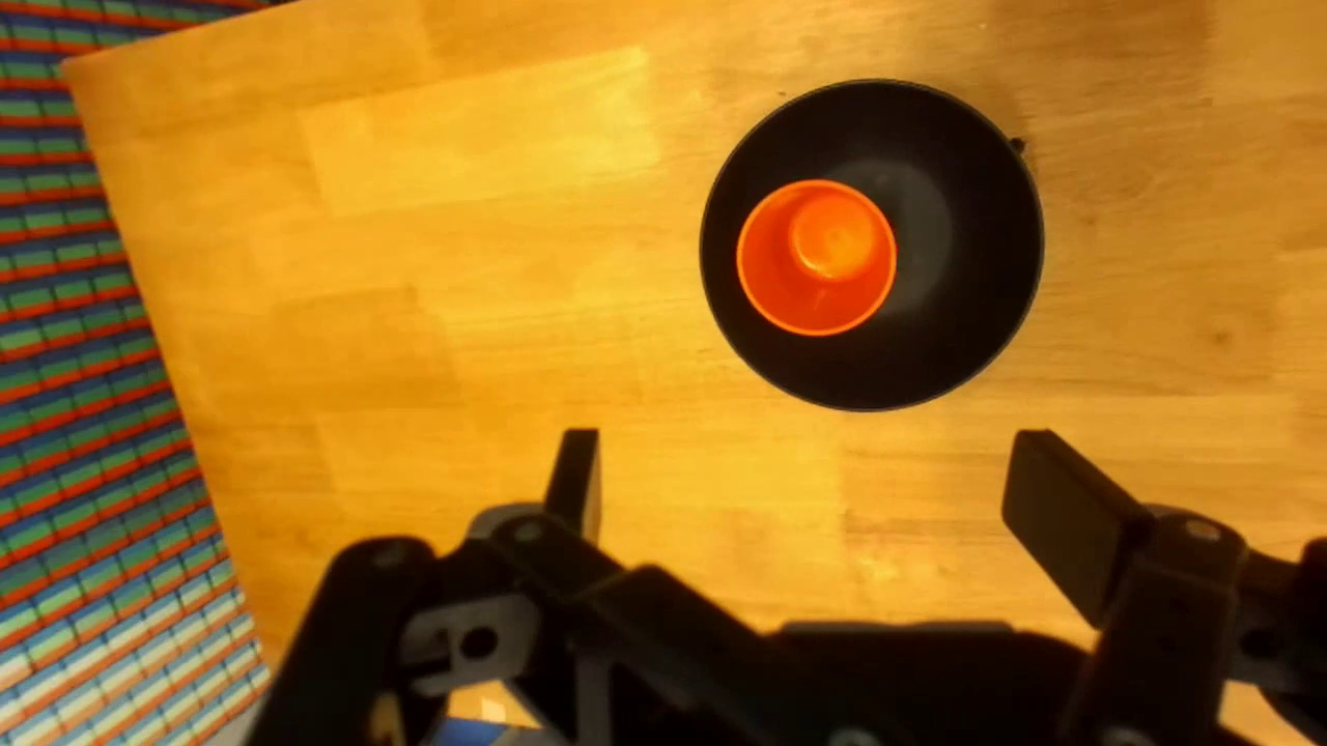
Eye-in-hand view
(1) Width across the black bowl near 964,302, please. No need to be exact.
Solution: 0.17 m
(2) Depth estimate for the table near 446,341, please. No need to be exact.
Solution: 0.57 m
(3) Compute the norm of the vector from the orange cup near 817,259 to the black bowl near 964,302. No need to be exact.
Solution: 0.09 m
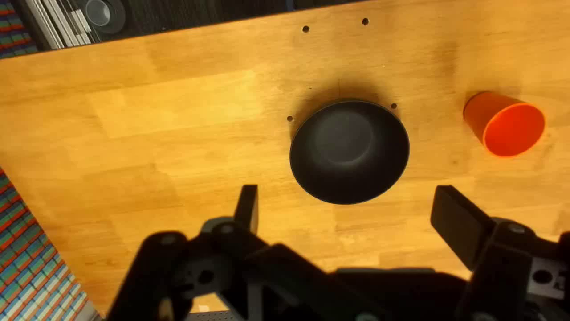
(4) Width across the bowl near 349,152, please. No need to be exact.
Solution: 0.17 m
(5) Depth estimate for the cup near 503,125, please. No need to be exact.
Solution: 0.49 m
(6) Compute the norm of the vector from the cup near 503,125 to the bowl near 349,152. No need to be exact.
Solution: 0.23 m
